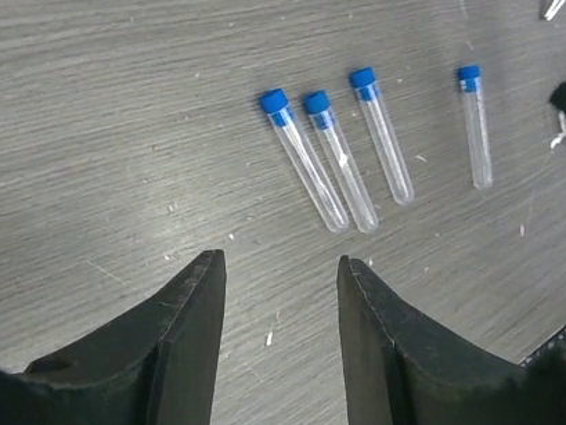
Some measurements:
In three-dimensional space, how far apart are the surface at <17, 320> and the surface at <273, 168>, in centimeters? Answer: 13.6
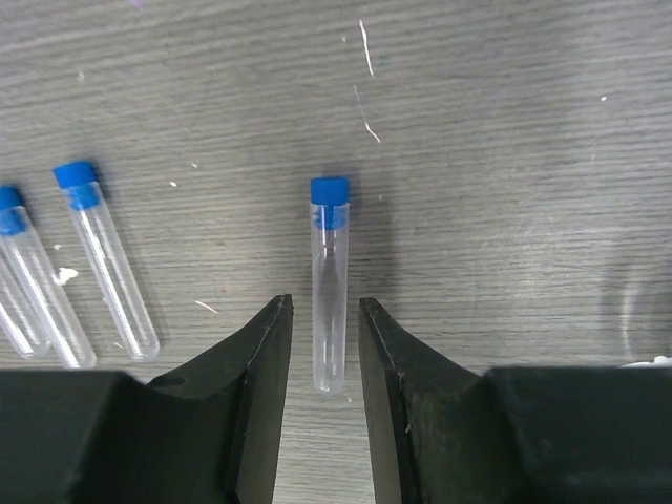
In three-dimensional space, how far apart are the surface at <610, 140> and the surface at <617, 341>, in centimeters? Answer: 7.0
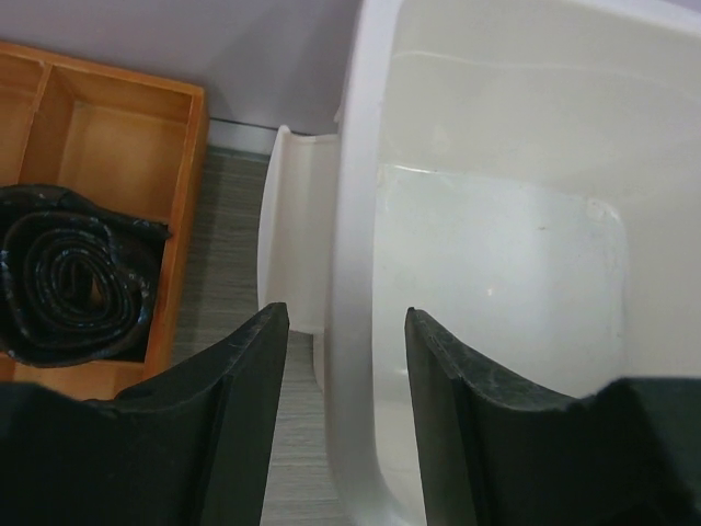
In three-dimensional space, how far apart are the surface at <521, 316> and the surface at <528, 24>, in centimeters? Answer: 23.2
